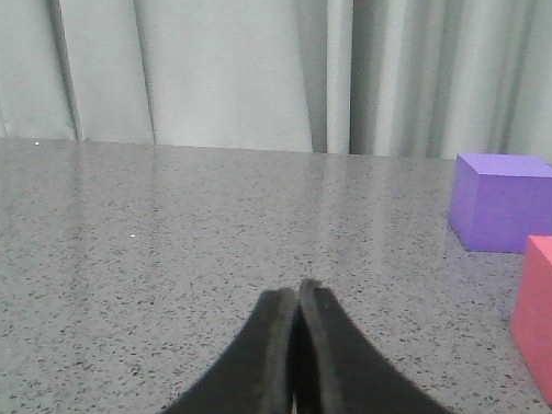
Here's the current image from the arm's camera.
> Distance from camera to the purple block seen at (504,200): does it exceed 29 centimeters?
yes
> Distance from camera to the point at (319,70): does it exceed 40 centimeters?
yes
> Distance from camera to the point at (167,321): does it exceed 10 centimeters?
yes
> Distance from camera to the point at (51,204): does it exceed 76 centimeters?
no
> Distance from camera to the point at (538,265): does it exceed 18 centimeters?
yes
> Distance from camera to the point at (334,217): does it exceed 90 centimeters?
no
